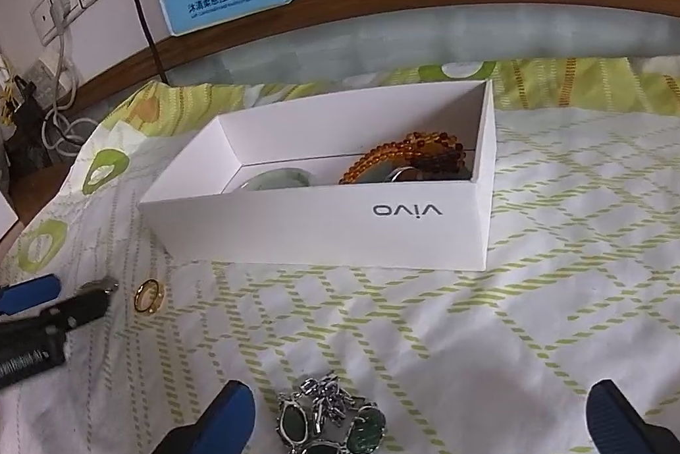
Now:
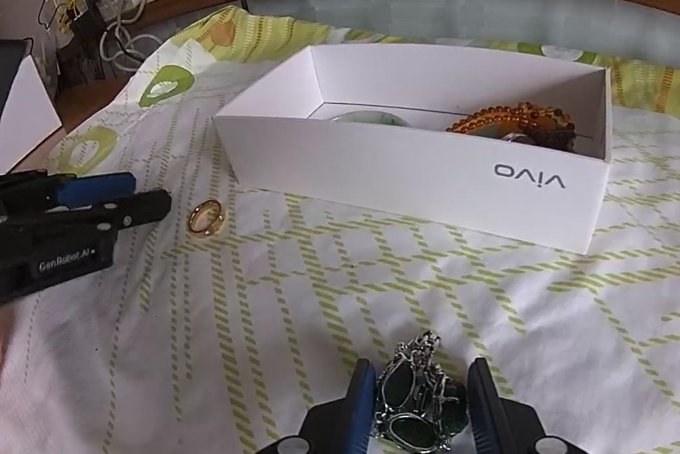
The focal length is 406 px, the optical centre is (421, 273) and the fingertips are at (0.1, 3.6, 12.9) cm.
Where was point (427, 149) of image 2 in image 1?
[318, 204]
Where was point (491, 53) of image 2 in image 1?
[382, 90]
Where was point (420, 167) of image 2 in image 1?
[317, 220]
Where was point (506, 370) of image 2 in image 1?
[412, 394]
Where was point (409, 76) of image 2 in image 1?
[312, 126]
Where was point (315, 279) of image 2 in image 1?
[240, 339]
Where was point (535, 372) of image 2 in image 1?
[440, 392]
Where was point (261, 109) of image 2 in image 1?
[178, 189]
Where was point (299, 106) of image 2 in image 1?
[214, 177]
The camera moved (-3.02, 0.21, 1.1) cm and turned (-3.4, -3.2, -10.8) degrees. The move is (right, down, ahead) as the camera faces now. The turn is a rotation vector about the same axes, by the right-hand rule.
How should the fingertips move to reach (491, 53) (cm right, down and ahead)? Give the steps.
In image 1: (382, 90)
Lens distortion: too large to triangulate
Depth ≈ 19.4 cm
Right of the camera ≈ 3.8 cm
Down from the camera ≈ -11.9 cm
From the fingertips = (right, down, depth) - fingertips = (3.8, -11.9, 19.4) - (0.1, 3.6, 12.9) = (3.7, -15.5, 6.5) cm
Would closing now pinch that exact spot? no
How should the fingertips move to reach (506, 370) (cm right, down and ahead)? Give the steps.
In image 1: (412, 394)
Lens distortion: small
Without the rotation = (412, 394) rotated by (3.4, 3.2, 10.8) degrees = (415, 367)
Parallax in x = 415 - 506 = -91 px
Pixels from centre = 415 - 421 = -6 px
Depth = (focal length · move right - pixels from centre · move ahead) / parallax = (406 · (-3.02) - (-6) · 1.1) / (-91) = (-1226.12 - (-6.6)) / (-91) = -1219.52 / (-91) = 13.4 cm
Right of the camera = (x - centre x) · depth / focal length = (506 - 421) · 13.4 / 406 = 2.8 cm
Down from the camera = (y - centre y) · depth / focal length = (370 - 273) · 13.4 / 406 = 3.2 cm
From the fingertips = (right, down, depth) - fingertips = (2.8, 3.2, 13.4) - (0.1, 3.6, 12.9) = (2.7, -0.4, 0.5) cm
Would closing now pinch that exact spot? maybe
